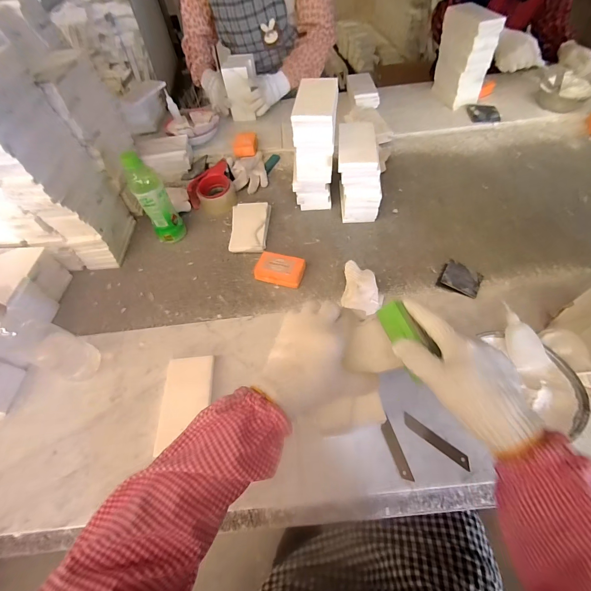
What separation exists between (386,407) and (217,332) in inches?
12.66

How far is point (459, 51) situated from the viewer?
86.6 centimetres

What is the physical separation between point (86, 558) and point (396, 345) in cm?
31.5

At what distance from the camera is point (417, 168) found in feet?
2.63

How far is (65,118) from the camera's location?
58.6 centimetres

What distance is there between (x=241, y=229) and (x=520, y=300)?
578 mm

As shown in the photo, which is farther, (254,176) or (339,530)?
(254,176)

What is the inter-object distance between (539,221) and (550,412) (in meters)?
0.47

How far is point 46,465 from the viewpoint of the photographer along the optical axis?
458 millimetres

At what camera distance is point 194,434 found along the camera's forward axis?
0.28 m

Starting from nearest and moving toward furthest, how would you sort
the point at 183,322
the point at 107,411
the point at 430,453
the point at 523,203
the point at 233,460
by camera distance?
the point at 233,460, the point at 430,453, the point at 107,411, the point at 183,322, the point at 523,203

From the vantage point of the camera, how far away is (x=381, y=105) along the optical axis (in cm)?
99.8

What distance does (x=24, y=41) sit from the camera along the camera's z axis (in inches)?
23.02

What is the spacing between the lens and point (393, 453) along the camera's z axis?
429 mm

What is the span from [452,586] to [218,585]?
0.96m

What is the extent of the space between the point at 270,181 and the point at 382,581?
860 millimetres

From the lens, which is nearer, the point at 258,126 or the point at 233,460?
the point at 233,460

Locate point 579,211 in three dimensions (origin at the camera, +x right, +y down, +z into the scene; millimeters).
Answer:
(646, -190, 680)

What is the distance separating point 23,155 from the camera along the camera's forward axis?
501 millimetres

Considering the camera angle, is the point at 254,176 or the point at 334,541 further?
the point at 254,176

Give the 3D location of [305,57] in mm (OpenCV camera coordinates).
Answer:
(34, -783, 984)

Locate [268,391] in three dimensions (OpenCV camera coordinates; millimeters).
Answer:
(-27, 95, 297)

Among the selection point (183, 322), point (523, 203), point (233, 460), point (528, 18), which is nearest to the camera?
point (233, 460)
